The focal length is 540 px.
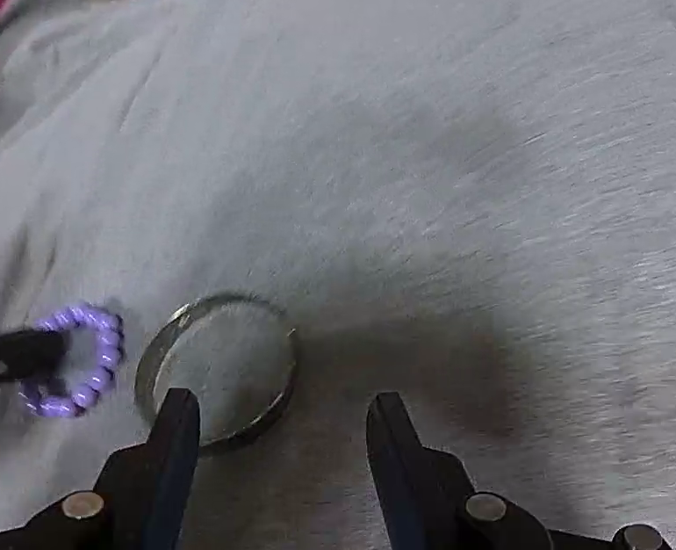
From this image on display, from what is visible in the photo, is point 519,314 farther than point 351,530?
Yes

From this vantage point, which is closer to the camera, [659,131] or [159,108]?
[659,131]

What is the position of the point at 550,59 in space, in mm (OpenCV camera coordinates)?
(95, -93, 211)

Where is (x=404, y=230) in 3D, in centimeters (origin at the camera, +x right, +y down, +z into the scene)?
(2.4, -1.6, 19.1)

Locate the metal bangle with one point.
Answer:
[218,371]

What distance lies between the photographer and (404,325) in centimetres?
16.9

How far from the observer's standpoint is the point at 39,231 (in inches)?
11.86

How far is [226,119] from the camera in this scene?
280 millimetres

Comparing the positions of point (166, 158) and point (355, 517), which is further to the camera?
point (166, 158)

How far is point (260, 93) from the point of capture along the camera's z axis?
0.931 ft

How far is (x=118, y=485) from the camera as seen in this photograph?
0.276 feet

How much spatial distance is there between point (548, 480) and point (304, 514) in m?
0.07

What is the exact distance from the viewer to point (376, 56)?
0.26 m

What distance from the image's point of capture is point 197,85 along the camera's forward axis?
1.066 feet

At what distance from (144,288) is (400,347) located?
0.12 meters

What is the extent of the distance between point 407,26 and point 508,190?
136mm

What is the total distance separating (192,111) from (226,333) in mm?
171

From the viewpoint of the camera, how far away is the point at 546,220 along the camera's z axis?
0.17 metres
